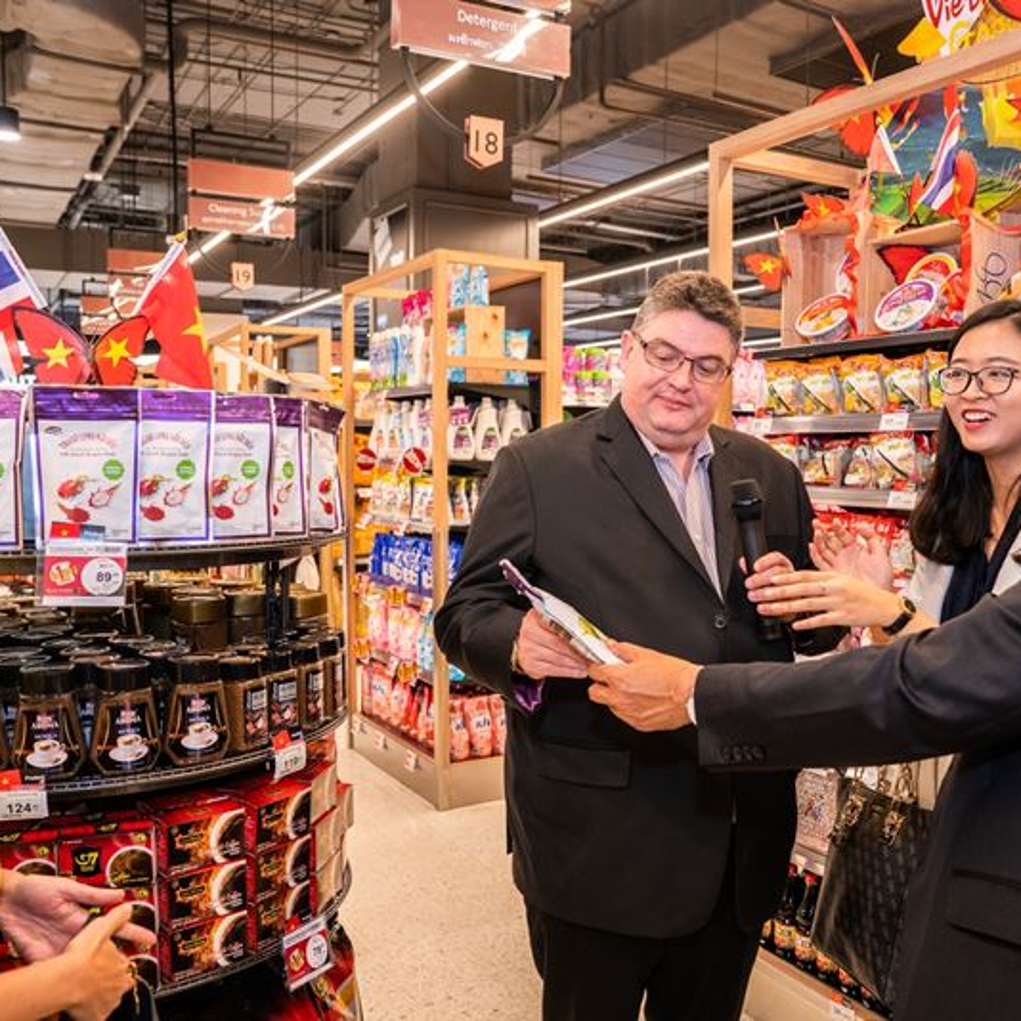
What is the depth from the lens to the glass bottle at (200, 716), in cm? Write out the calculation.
Edges: (193, 654), (197, 764)
Real span across the line of sight ≈ 24.0 cm
Span in the image = √((197 - 193)² + (764 - 654)²) = 110 px
Focal length ≈ 1050 px
Distance from the camera = focal length · real span / span in the image = 1050 · 24.0 / 110 = 229.1 cm
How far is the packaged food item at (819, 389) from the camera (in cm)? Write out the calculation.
Edges: (821, 359), (821, 414)
Real span across the line of sight ≈ 17.1 cm
Span in the image = 414 - 359 = 55 px
Distance from the camera = focal length · real span / span in the image = 1050 · 17.1 / 55 = 326.5 cm
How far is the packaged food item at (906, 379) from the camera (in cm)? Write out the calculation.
Edges: (907, 356), (907, 411)
Real span across the line of sight ≈ 15.7 cm
Span in the image = 411 - 356 = 55 px
Distance from the camera = focal length · real span / span in the image = 1050 · 15.7 / 55 = 299.7 cm
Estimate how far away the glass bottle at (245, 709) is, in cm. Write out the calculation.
Edges: (240, 653), (252, 750)
Real span across the line of sight ≈ 21.9 cm
Span in the image = √((252 - 240)² + (750 - 653)²) = 98 px
Distance from the camera = focal length · real span / span in the image = 1050 · 21.9 / 98 = 234.6 cm
